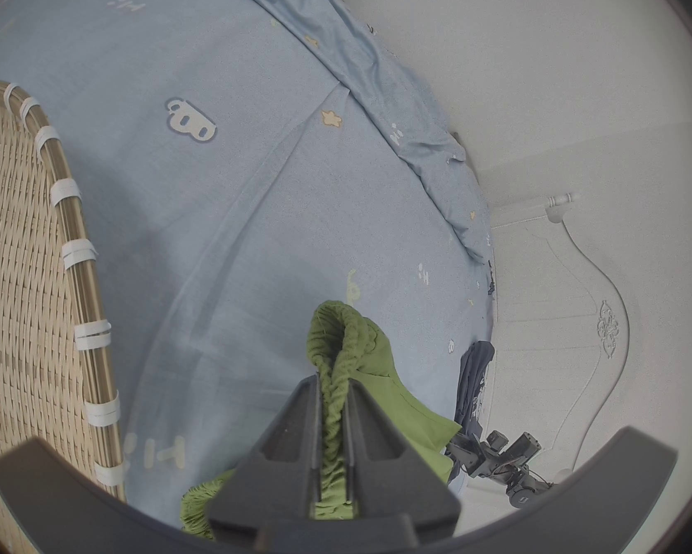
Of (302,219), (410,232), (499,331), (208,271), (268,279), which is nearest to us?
(208,271)

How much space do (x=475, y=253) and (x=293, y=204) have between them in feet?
2.300

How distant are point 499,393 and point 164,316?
3.612 ft

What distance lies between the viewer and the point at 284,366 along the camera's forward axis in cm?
17.1

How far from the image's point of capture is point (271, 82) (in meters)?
0.185

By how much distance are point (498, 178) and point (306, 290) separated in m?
1.696

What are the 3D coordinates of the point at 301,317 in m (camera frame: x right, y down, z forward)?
(-0.040, 0.037, 0.189)

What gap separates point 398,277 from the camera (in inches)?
12.68

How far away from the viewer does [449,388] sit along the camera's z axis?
0.463 meters

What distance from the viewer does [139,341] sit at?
0.312 feet

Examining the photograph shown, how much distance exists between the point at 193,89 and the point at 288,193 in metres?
0.138

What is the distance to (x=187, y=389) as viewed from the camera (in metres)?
0.112

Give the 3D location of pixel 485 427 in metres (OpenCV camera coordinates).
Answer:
(0.594, 0.637, 0.707)

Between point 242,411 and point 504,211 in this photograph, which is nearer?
point 242,411

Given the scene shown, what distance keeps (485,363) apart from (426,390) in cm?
38.1

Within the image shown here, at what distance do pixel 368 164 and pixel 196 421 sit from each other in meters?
0.363

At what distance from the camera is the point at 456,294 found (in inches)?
21.24

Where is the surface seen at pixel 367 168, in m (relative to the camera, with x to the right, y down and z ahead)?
(0.034, -0.163, 0.299)

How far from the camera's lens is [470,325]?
24.81 inches

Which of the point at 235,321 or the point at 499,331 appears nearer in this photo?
the point at 235,321

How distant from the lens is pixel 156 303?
10.6 centimetres

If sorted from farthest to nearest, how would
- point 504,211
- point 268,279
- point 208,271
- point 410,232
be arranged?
point 504,211, point 410,232, point 268,279, point 208,271

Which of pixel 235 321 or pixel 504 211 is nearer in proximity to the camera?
pixel 235 321
